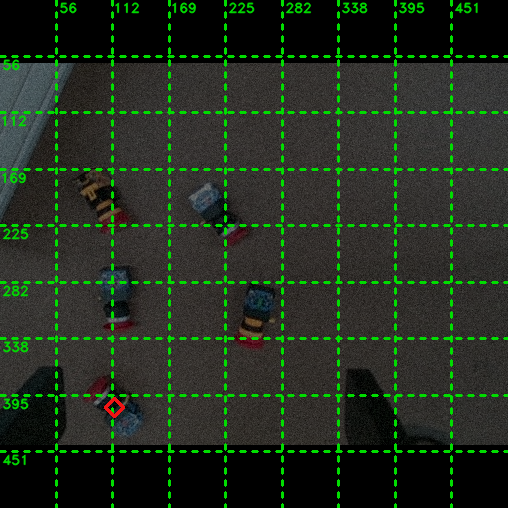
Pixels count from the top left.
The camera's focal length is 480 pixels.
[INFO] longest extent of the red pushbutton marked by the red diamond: 8.1 centimeters.
